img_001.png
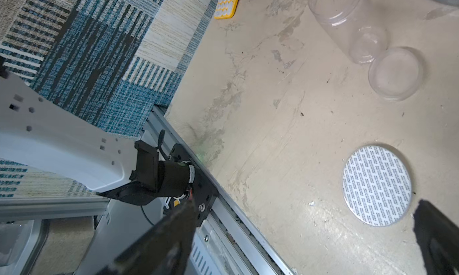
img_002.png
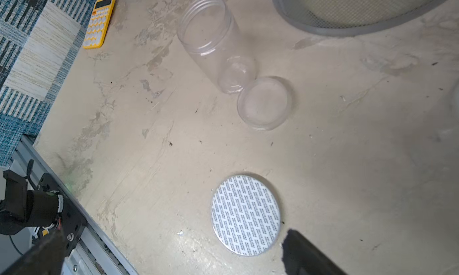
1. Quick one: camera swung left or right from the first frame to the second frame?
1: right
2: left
1
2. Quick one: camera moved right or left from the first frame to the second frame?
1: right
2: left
1
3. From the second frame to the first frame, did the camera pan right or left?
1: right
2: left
2
